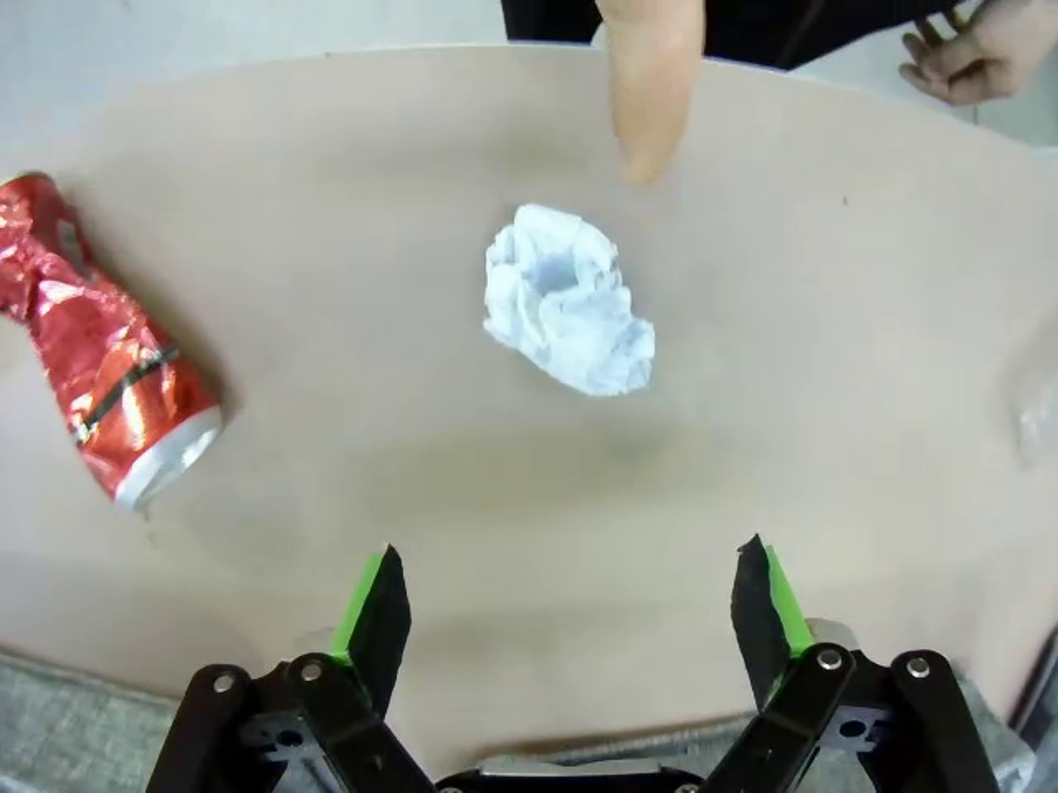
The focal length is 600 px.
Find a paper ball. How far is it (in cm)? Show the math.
Position in the image: (566, 322)
Edge pixels: (490, 246), (654, 355)
Span in the image = √((654 - 490)² + (355 - 246)²) = 197 px
Physical span ≈ 6.2 cm
Distance = focal length · physical span / span in the image = 600 · 6.2 / 197 = 18.9 cm
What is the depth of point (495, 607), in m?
0.225
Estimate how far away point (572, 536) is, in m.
0.220
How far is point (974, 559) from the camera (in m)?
0.236
